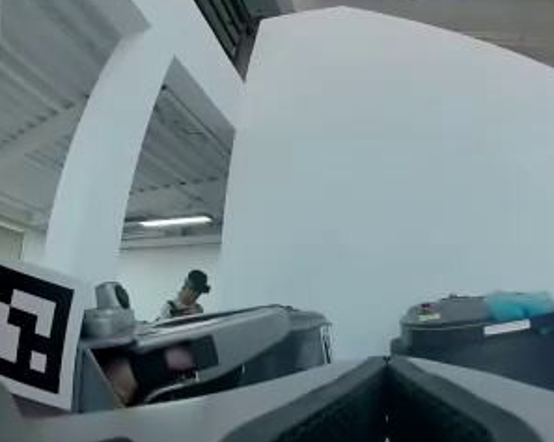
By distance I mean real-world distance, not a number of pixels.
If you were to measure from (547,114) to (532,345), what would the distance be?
67.26 inches

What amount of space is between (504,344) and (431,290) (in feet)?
2.357

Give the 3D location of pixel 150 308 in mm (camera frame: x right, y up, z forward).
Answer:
(-2113, -1384, 4718)

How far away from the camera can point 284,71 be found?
2127 millimetres

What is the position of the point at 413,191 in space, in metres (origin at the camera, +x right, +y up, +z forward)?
(0.742, 0.170, 1.435)

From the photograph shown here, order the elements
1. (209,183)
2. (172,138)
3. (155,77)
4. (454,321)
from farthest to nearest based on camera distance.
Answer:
(209,183) → (172,138) → (155,77) → (454,321)

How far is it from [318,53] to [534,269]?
2180mm

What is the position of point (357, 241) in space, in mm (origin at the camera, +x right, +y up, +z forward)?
(425, -114, 1490)

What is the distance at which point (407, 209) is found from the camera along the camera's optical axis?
4.656 feet

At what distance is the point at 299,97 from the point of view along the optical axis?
1.979 m

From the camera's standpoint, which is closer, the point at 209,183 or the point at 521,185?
the point at 521,185

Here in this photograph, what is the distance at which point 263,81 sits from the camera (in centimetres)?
217.5

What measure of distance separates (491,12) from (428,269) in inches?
206.80

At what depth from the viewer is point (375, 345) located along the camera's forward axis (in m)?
1.288

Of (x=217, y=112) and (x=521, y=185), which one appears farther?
(x=217, y=112)

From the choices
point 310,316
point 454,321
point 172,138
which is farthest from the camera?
point 172,138

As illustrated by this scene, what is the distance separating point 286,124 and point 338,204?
2.406ft

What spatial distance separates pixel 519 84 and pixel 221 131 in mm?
2236

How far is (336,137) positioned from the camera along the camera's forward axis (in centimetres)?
174.7

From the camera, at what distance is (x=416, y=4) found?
3.709m

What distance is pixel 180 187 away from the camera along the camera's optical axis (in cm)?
367.0

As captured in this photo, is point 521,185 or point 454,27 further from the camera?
point 454,27

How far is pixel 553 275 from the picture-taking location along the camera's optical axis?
0.990 metres
